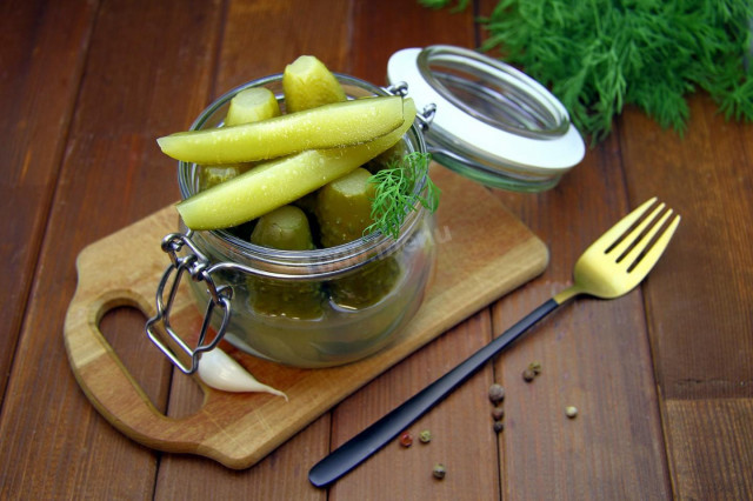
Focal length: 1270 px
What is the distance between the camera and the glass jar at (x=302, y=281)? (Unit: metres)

0.473 m

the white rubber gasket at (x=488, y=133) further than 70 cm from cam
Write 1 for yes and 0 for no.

0

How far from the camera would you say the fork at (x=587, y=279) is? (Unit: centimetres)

55.6 cm

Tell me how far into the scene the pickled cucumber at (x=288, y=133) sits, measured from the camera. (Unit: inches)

17.9 in

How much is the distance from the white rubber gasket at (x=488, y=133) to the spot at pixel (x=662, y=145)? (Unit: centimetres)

11.7 cm

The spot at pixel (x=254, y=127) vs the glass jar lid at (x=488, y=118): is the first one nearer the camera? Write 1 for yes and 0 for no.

1

